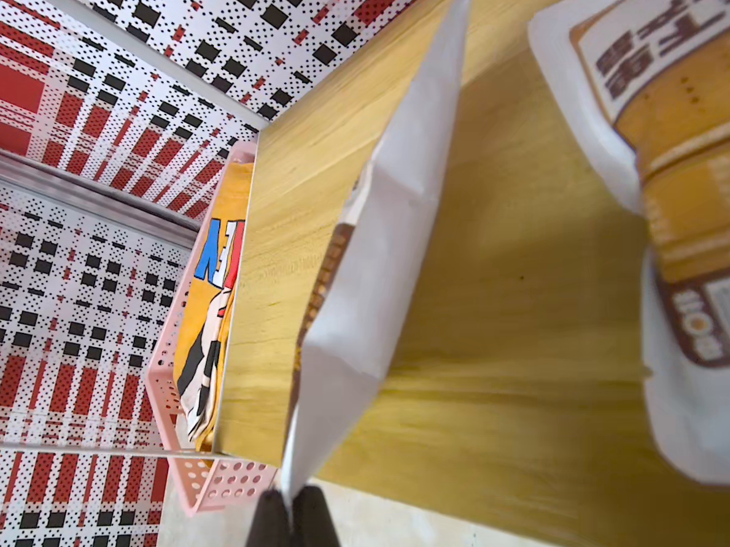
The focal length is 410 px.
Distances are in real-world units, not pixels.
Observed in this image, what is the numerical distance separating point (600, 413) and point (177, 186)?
0.689 meters

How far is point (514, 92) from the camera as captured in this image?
15.4cm

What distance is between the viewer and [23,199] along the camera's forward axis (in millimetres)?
570

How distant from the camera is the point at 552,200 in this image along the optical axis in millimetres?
134

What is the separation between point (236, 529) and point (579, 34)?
50.4cm

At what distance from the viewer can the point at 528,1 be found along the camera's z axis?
16.1 centimetres

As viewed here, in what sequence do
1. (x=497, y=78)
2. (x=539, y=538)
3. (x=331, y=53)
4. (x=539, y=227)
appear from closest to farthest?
(x=539, y=538), (x=539, y=227), (x=497, y=78), (x=331, y=53)

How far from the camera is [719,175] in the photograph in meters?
0.086

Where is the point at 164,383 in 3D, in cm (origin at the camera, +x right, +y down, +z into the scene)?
(-27.9, 14.3, 52.8)

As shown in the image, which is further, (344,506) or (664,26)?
(344,506)

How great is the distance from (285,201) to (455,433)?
154 mm

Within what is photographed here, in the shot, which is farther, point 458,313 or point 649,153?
point 458,313

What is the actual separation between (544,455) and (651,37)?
93 mm

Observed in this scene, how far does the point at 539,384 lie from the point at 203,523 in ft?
1.710

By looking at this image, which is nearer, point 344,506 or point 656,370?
point 656,370

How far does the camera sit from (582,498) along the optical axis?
10.7 cm

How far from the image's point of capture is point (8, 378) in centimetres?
50.7

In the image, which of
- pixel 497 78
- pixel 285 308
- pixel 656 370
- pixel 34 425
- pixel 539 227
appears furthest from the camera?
pixel 34 425

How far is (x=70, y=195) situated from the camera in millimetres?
608

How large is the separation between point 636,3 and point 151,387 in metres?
0.575

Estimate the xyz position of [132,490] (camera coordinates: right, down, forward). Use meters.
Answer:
(-0.377, 0.329, 0.600)

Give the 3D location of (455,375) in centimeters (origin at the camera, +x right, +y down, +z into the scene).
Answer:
(2.7, 3.0, 13.7)

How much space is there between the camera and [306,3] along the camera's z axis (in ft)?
1.328
